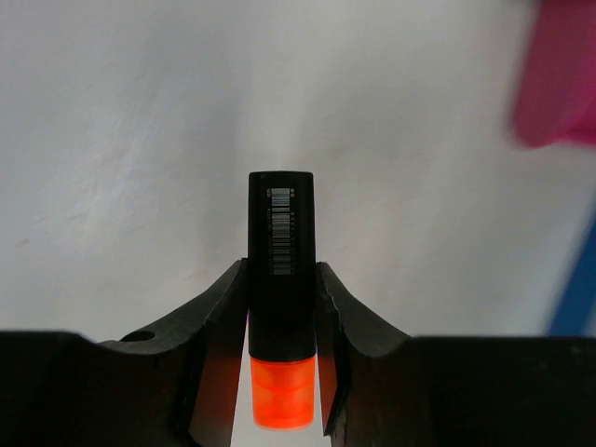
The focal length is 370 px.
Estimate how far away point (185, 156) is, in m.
0.19
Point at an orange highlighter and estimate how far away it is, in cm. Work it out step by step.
Location: (282, 345)
Endpoints: (281, 172), (281, 429)
Size in pixels = 429 - 172 = 257 px
Real size ≈ 9.6 cm
Distance from the camera = focal length × real size / size in pixels = 370 × 9.6 / 257 = 13.8 cm
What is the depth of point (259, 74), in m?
0.19
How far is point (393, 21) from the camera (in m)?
0.19
